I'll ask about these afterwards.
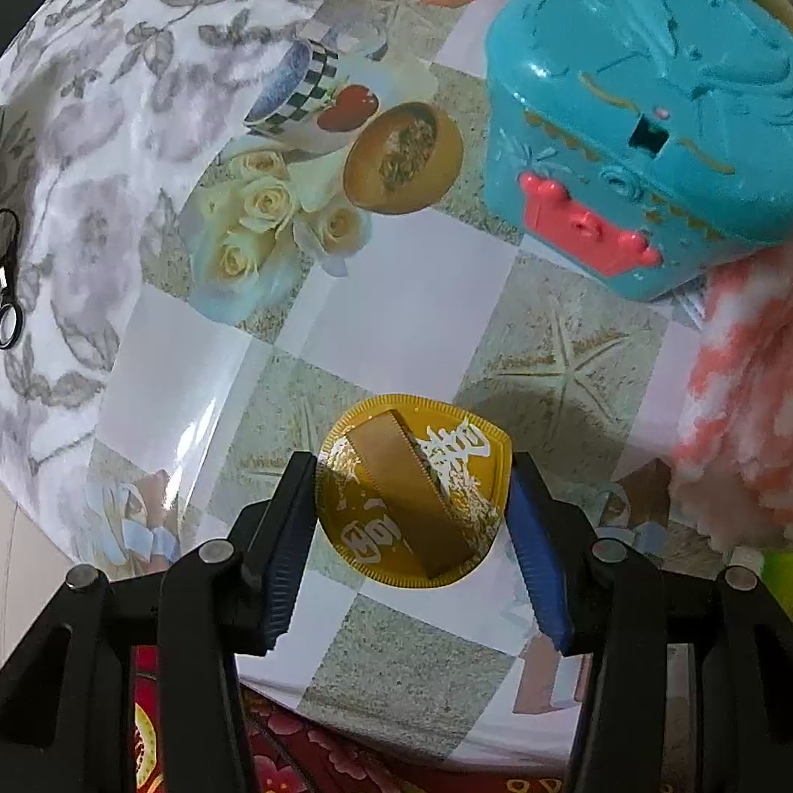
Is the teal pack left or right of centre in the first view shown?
Right.
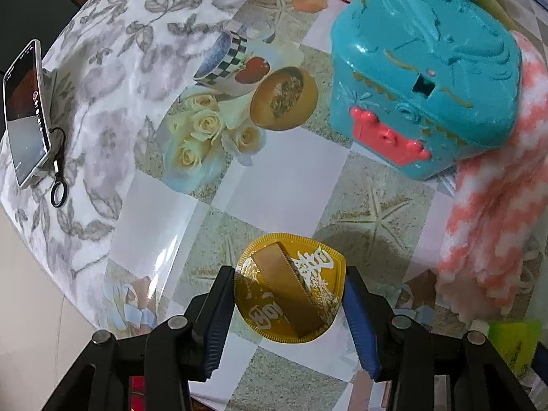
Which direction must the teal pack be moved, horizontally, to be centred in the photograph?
Left.
